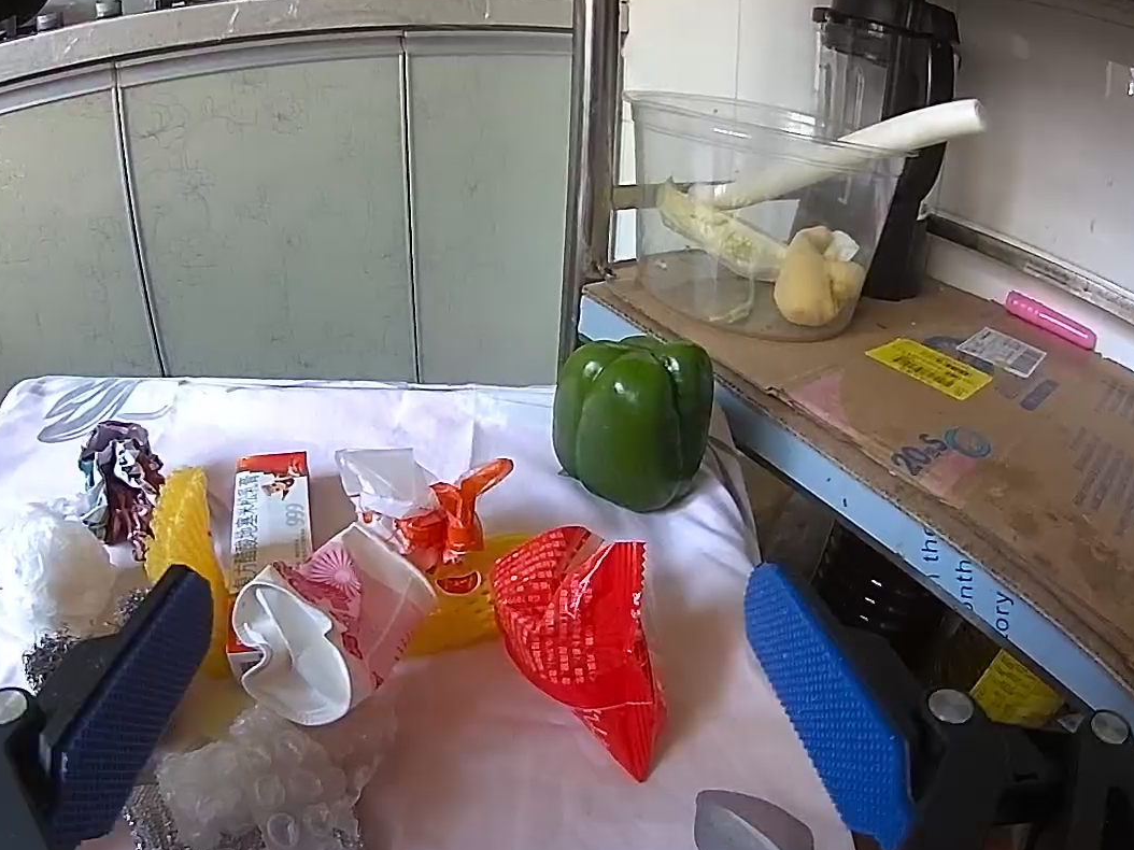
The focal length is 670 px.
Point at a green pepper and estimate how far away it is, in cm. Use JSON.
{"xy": [635, 402], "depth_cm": 31.5}
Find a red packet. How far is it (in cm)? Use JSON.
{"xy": [569, 597], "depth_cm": 21.1}
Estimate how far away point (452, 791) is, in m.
0.207
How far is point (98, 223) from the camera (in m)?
0.752
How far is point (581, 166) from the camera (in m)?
0.511
